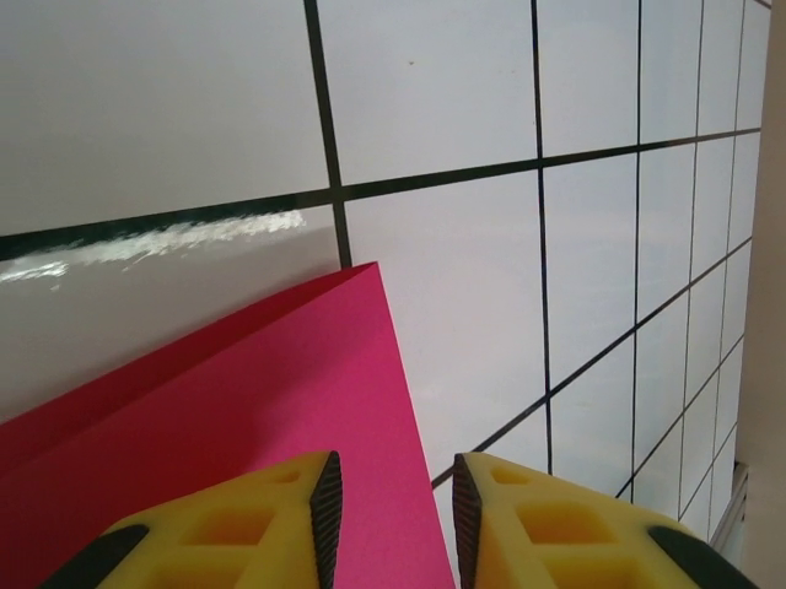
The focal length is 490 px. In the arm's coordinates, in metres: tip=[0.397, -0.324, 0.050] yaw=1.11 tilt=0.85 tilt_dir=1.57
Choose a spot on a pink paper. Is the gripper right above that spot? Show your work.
Pink paper: pixel (310, 379)
Where the gripper would land: (313, 434)
Error right in the picture ≈ -0.001 m
Error up in the picture ≈ 0.013 m
Picture right, in the arm's axes = (cos(yaw), sin(yaw)) = (cos(1.11), sin(1.11)) = (0.445, 0.896)
Picture up, in the arm's axes = (-sin(yaw), cos(yaw)) = (-0.896, 0.445)
Move = error right × picture right + error up × picture up = -0.001 × (0.445, 0.896) + 0.013 × (-0.896, 0.445) = (-0.012, 0.005) m
New position = tip + move = (0.397, -0.324) + (-0.012, 0.005) = (0.385, -0.319) m
Length of the move = √((-0.012)² + 0.005²) = 0.013 m
Lined up (within 0.02 m)? 0.013 < 0.02, so yes
